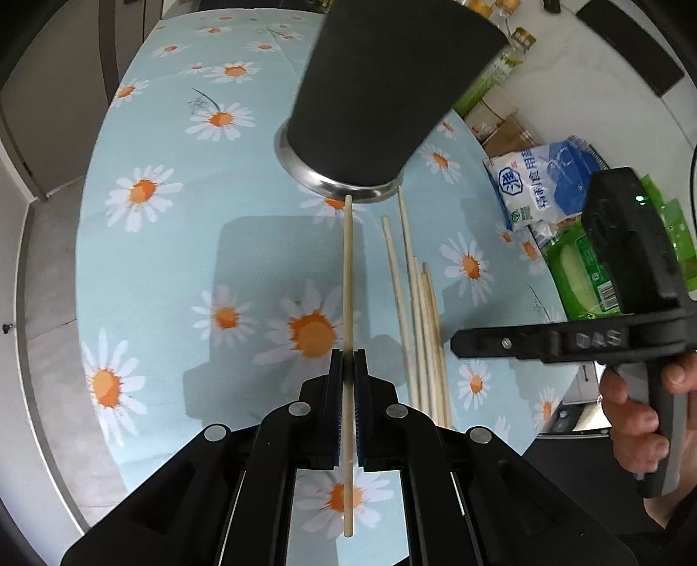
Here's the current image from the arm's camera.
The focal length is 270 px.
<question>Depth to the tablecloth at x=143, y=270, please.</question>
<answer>About 12.8 centimeters from the camera.</answer>
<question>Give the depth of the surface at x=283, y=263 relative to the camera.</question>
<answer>Close to 16.3 centimeters.</answer>
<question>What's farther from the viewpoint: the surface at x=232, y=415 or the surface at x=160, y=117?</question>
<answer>The surface at x=160, y=117 is the more distant one.</answer>
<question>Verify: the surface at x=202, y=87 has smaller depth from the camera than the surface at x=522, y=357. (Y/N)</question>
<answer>N</answer>
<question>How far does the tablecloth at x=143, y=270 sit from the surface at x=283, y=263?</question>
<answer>9.1 centimeters</answer>
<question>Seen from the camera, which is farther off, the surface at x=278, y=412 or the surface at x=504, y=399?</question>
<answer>The surface at x=504, y=399 is deeper.</answer>
